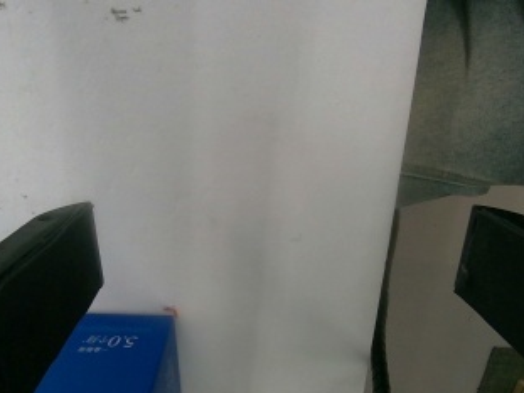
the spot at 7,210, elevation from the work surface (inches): 0
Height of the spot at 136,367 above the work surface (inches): 2
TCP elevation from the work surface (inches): 4
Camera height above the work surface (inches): 8
